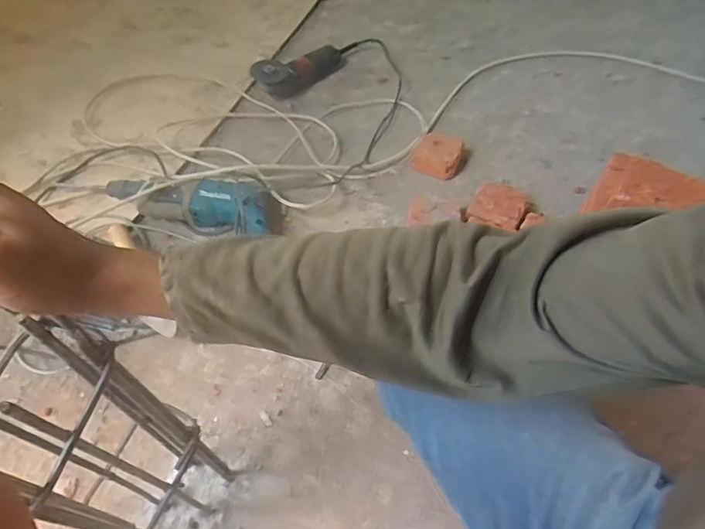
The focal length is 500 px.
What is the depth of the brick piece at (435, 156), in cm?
114.8
